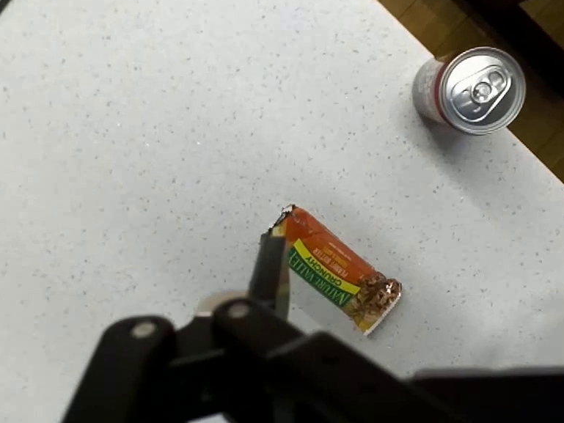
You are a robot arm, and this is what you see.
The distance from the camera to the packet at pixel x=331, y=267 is 17.2 in.
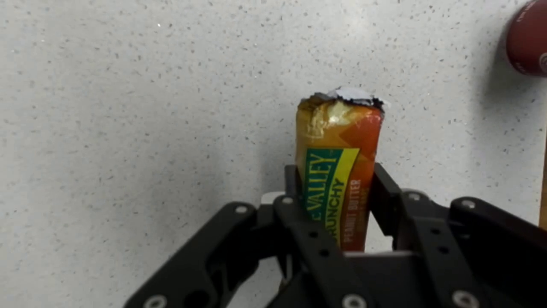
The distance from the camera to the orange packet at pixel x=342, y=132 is 5.3 in.
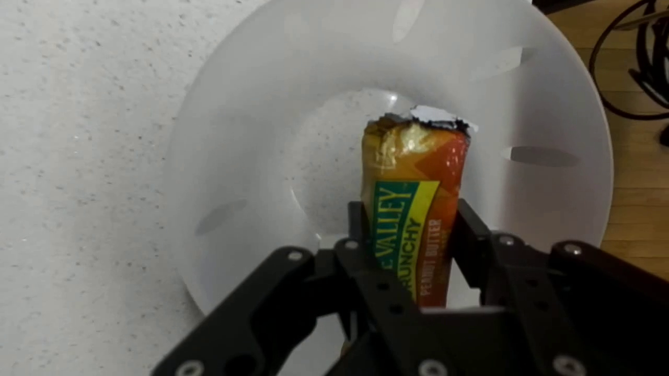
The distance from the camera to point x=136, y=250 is 10.4 in.
